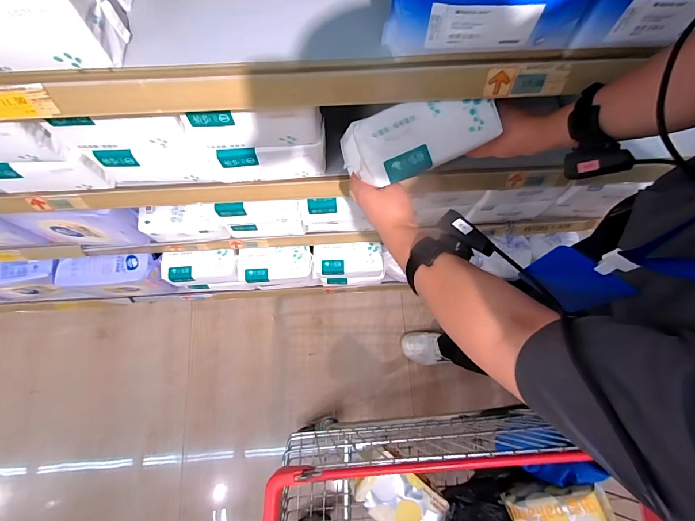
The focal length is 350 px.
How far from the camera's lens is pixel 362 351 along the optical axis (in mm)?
1293

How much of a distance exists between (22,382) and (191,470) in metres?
0.71

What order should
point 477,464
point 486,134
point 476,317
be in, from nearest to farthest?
point 476,317, point 477,464, point 486,134

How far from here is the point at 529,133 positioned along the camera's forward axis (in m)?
0.50

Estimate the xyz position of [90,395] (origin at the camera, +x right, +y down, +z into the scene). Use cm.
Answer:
(-91.3, 48.0, 124.9)

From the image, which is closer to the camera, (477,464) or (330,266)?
(477,464)

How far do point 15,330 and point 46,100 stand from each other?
1158mm

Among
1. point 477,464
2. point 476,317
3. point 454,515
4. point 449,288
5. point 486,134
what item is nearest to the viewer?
point 476,317

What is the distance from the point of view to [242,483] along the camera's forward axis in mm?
1396

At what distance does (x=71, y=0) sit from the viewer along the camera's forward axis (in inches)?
14.22

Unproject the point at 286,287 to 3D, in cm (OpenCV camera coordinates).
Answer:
(-20.5, 9.1, 117.6)

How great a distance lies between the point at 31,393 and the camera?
1.20 metres

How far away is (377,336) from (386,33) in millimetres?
1032

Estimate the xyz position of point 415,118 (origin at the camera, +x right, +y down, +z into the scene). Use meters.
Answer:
(0.094, -0.195, 0.482)

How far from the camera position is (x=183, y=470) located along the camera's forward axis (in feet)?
4.90

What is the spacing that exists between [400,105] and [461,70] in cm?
8.6

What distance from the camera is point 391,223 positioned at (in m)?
0.47

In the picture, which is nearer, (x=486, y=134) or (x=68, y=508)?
(x=486, y=134)

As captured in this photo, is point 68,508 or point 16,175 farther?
point 68,508

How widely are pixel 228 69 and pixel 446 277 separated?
0.36 m

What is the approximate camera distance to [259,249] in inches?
40.07

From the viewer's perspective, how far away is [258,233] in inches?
36.99

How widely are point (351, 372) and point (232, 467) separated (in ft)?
2.30
